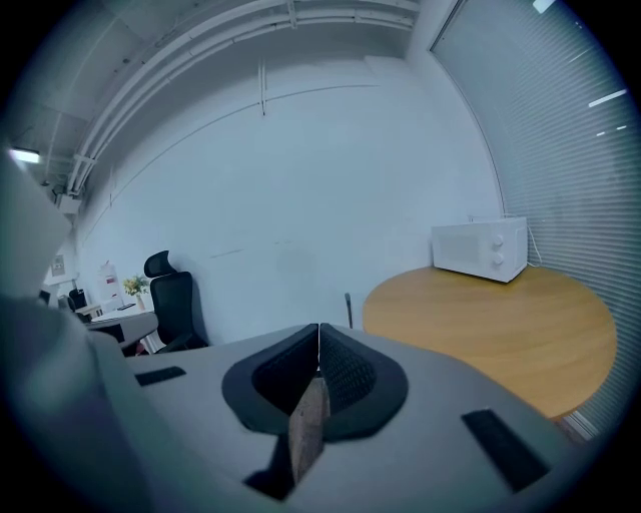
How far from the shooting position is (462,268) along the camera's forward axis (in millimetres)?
567

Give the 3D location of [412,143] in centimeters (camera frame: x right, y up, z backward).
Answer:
(57.8, 71.0, -76.6)

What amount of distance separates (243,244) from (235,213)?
0.640 ft

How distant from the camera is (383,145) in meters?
0.774

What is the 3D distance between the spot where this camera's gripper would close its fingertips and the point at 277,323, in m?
0.909

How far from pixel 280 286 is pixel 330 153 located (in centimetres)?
82.5

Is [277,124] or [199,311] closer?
[277,124]

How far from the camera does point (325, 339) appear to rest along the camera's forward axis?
0.307 feet

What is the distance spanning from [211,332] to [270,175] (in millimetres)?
1161

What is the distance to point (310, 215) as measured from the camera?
82.1cm

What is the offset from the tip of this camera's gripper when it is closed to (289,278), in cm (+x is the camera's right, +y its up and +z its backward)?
(-18.2, -8.8, -74.8)

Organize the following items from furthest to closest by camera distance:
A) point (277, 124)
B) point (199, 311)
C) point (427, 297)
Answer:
point (199, 311), point (277, 124), point (427, 297)

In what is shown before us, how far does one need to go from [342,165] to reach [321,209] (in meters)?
0.288

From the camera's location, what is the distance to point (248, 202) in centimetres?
81.3

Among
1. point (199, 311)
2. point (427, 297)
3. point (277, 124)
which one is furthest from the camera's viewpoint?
point (199, 311)

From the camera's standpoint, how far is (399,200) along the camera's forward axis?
0.808 m

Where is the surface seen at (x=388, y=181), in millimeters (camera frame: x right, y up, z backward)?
(383, 420, -797)

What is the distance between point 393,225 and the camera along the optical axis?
823 mm

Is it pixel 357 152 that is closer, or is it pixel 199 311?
pixel 357 152

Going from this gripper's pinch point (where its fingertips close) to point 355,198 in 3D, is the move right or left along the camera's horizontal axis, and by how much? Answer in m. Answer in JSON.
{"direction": "right", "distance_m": 0.188}

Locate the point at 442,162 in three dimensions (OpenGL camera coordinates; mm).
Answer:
(808, 615, -773)

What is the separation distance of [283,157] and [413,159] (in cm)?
79.6

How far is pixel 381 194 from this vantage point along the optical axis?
80.6 cm

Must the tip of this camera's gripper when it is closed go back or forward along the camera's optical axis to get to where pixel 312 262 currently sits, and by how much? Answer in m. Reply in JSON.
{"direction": "forward", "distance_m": 0.739}

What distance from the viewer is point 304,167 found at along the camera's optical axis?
793 mm

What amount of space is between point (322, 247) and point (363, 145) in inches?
26.11
